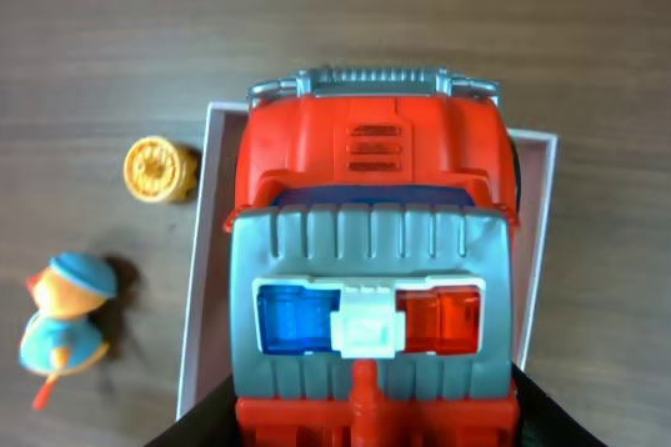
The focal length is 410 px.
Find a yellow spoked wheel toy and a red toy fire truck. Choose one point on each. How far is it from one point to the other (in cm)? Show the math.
Yellow spoked wheel toy: at (159, 170), depth ≈ 31.5 cm
Red toy fire truck: at (374, 224), depth ≈ 6.3 cm
Difference in the image plane ≈ 17.8 cm
Depth difference = 31.5 - 6.3 = 25.2 cm
Straight-line distance = sqrt(difference in the image plane^2 + depth difference^2) = sqrt(17.8^2 + 25.2^2) = 30.9 cm
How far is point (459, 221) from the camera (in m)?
0.064
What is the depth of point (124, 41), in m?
0.344
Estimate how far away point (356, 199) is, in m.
0.071
